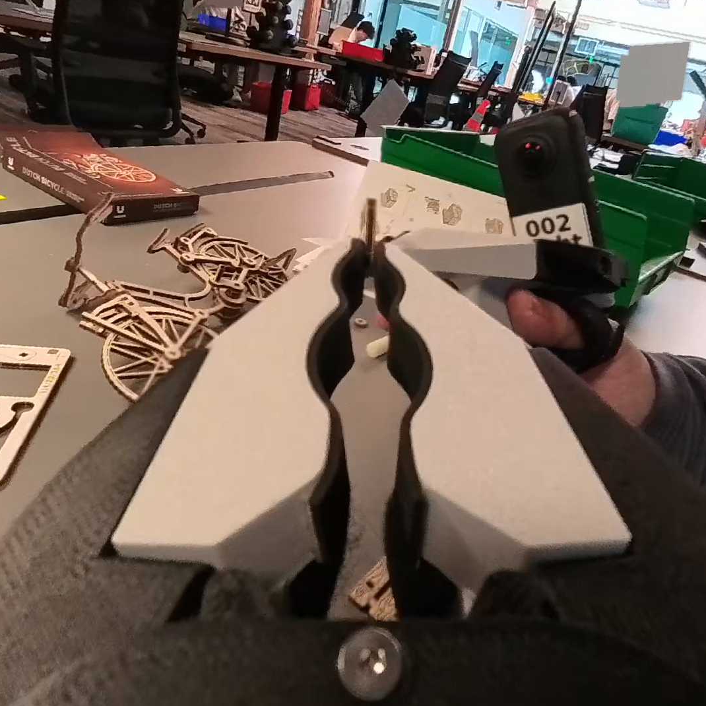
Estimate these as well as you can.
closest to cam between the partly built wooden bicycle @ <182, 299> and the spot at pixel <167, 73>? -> The partly built wooden bicycle @ <182, 299>.
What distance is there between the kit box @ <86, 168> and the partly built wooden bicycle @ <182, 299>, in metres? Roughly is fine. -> Roughly 0.26m.
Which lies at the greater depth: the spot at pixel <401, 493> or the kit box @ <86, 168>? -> The kit box @ <86, 168>.
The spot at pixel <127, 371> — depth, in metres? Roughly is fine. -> Roughly 0.25m.
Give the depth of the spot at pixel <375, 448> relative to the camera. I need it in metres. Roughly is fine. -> Roughly 0.27m.
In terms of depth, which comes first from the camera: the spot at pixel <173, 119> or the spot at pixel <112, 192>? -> The spot at pixel <112, 192>.
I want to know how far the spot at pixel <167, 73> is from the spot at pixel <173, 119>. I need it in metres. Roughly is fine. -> Roughly 0.18m.
